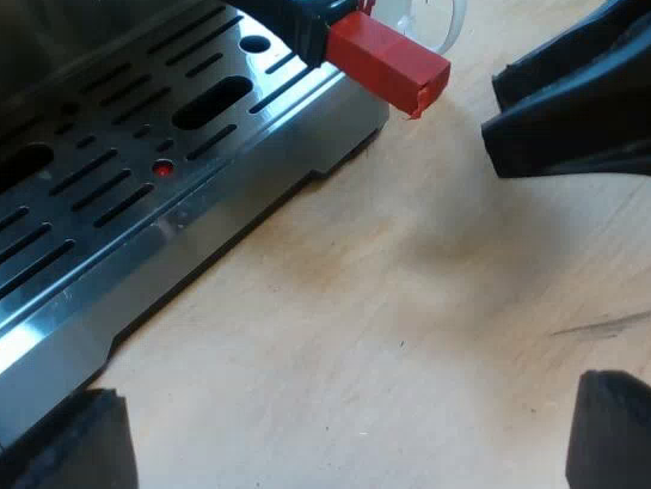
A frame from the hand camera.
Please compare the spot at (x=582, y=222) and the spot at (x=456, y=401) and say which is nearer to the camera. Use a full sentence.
Of the spot at (x=582, y=222) and the spot at (x=456, y=401), nearest the camera position is the spot at (x=456, y=401).
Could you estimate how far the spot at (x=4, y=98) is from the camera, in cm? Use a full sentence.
Measured from the camera, the spot at (x=4, y=98) is 39 cm away.
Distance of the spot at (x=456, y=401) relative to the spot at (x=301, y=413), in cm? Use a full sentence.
The segment joining the spot at (x=301, y=413) and the spot at (x=456, y=401) has a length of 8 cm.
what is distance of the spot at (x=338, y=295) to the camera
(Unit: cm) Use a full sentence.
The camera sees the spot at (x=338, y=295) at a depth of 40 cm.
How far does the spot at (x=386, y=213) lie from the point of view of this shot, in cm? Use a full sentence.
The camera sees the spot at (x=386, y=213) at a depth of 44 cm.
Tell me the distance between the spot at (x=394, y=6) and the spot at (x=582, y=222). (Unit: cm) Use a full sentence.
The spot at (x=394, y=6) and the spot at (x=582, y=222) sit about 19 cm from each other.
